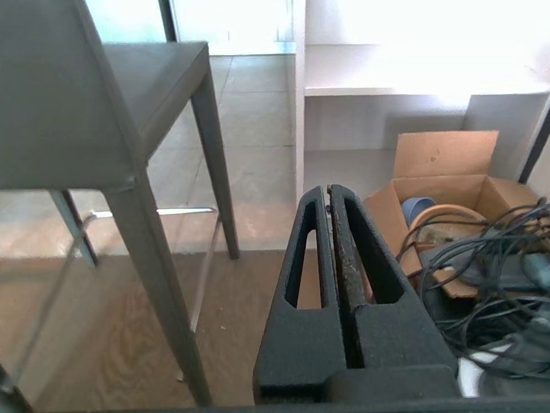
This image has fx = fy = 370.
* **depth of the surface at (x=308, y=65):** 35.7 inches
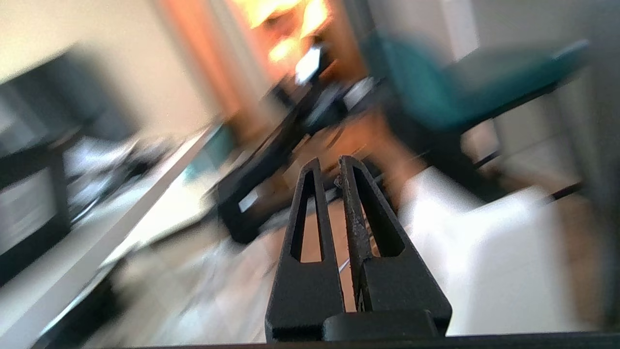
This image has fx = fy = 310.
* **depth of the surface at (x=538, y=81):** 31.7 inches
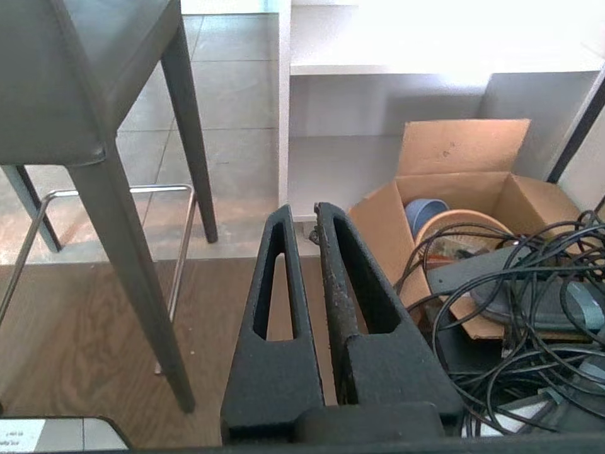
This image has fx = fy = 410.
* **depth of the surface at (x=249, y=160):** 50.2 inches
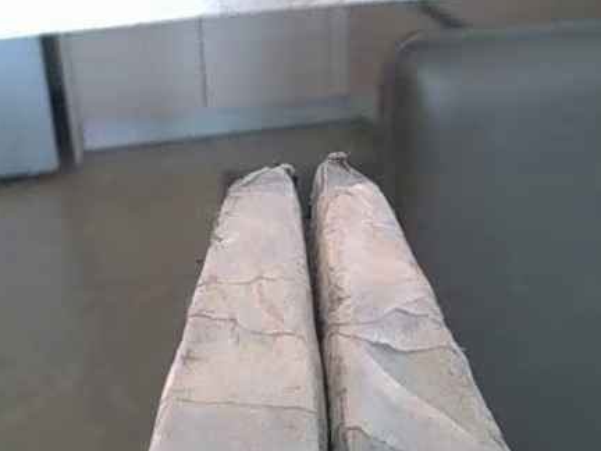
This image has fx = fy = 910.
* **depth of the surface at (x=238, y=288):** 4.1 inches
